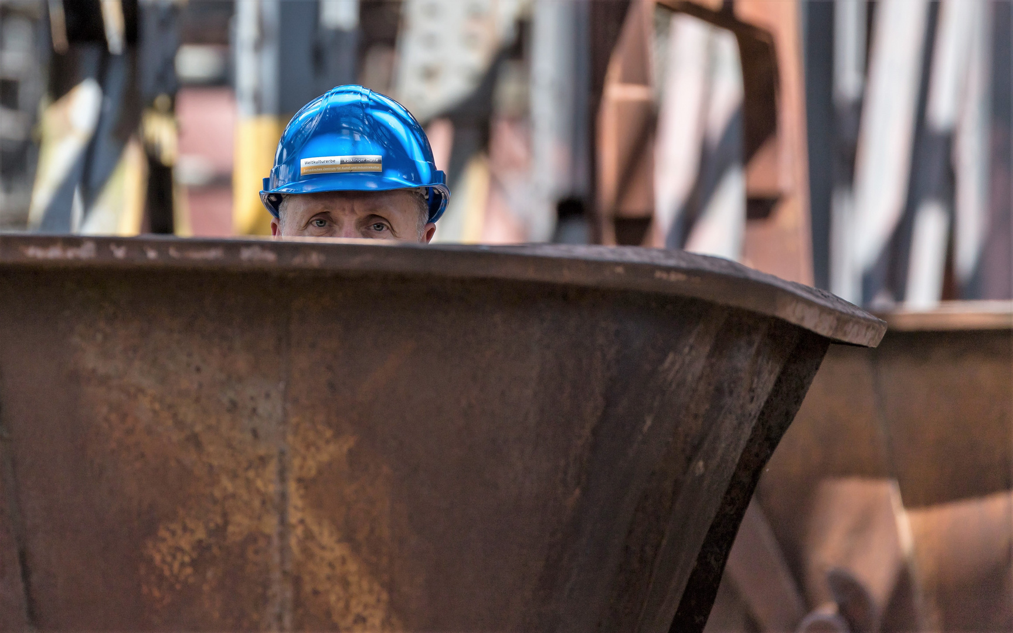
Of the small printed label @ (339, 164) and the spot at (285, 262), the one farther from the camera is the small printed label @ (339, 164).
Measured from the camera, the closer of the spot at (139, 406) and the blue hard hat @ (353, 150) is the spot at (139, 406).
Looking through the camera, the spot at (321, 209) is about 175 cm away.
The image puts the spot at (541, 304) at a depth of 141 cm.
